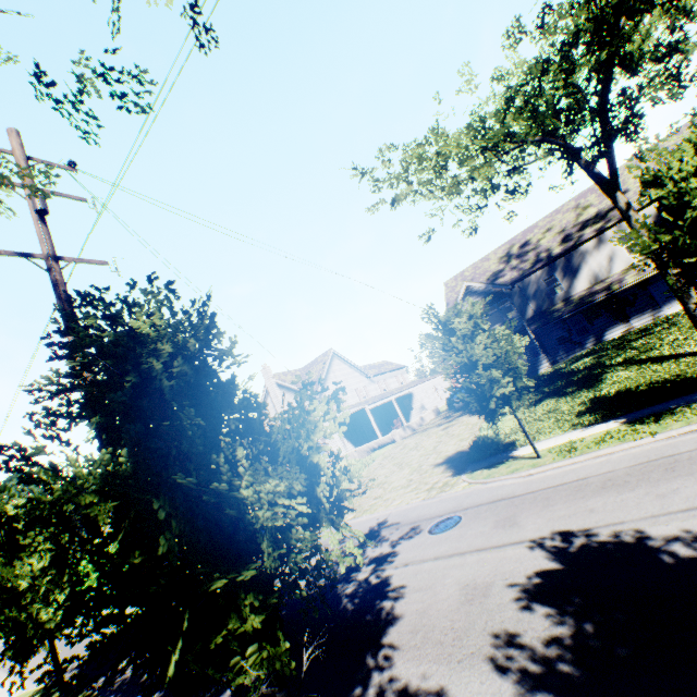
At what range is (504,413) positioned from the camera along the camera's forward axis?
42.4 ft

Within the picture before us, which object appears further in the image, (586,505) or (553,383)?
(553,383)

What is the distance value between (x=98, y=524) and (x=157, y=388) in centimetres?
135

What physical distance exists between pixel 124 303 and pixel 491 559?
327 inches

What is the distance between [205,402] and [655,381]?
661 inches

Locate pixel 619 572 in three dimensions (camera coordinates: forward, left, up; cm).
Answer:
(545, -423, -350)

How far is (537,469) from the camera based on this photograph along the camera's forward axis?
1110 centimetres

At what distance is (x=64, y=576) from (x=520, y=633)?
43.7 feet

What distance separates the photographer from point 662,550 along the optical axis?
5469 mm

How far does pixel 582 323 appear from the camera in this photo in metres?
25.3

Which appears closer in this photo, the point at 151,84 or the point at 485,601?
the point at 151,84

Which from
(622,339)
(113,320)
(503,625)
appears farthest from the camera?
(622,339)

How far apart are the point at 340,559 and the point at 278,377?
3520 centimetres

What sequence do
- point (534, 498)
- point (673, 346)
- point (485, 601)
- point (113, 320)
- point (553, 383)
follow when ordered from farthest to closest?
point (553, 383)
point (673, 346)
point (534, 498)
point (485, 601)
point (113, 320)

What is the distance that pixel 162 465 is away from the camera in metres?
3.73

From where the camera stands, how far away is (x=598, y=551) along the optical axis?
6.14 meters

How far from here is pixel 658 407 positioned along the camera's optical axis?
37.5 ft

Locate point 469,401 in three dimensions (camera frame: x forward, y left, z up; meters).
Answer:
(13.43, -4.68, -2.04)

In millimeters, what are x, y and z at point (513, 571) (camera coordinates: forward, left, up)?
(6719, -3181, -4294)

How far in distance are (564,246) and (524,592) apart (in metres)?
26.0

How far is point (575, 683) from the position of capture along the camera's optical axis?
411 cm

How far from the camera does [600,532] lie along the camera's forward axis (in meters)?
6.65

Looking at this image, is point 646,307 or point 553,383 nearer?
point 553,383
